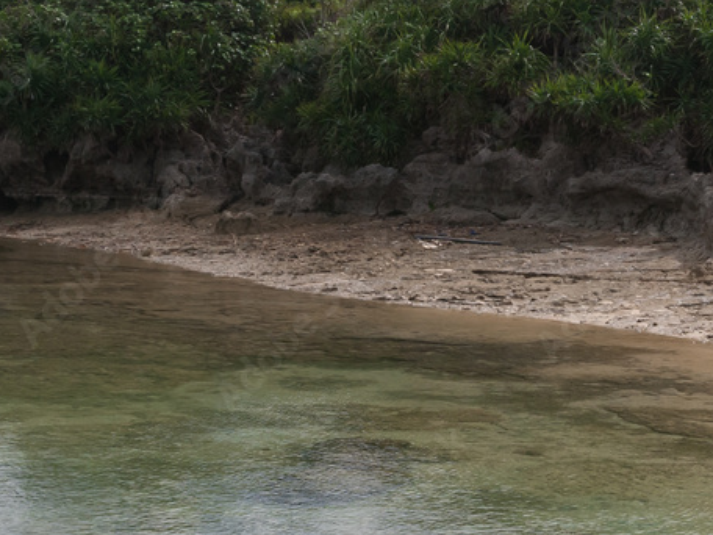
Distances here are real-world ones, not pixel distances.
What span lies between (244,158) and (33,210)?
468cm

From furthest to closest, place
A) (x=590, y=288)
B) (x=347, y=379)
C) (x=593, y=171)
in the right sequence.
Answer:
(x=593, y=171) → (x=590, y=288) → (x=347, y=379)

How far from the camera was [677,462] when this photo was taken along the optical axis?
5824mm

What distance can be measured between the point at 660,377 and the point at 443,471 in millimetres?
2526

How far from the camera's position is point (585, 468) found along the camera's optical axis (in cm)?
575

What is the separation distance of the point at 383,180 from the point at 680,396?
28.2 ft

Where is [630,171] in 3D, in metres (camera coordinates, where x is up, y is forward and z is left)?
(1.06, 13.37, -3.01)

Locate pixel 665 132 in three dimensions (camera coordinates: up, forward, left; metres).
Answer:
(1.50, 13.46, -3.42)

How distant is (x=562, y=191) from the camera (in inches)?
552

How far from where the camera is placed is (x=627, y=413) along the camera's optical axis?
6792mm

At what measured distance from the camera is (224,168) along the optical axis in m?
17.7

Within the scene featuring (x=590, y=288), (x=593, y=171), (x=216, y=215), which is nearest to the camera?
(x=590, y=288)

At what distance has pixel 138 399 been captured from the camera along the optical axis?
24.1ft

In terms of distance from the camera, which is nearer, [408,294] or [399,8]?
[408,294]

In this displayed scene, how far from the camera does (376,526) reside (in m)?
5.04

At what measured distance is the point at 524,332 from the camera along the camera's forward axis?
9639 mm

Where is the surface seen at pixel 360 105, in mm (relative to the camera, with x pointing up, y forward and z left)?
(2127, 16348, -62)

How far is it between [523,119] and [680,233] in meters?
2.92

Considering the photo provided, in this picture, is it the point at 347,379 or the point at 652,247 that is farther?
the point at 652,247

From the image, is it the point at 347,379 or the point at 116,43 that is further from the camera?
the point at 116,43

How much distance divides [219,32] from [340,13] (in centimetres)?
226

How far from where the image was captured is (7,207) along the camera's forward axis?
68.1 ft

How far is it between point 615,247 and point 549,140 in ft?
7.56
